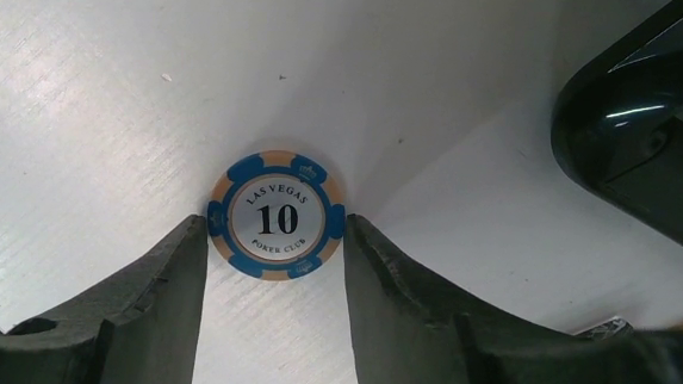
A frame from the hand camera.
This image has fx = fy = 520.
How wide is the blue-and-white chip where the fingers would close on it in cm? 4.0 cm
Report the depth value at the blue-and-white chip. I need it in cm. 14.8 cm
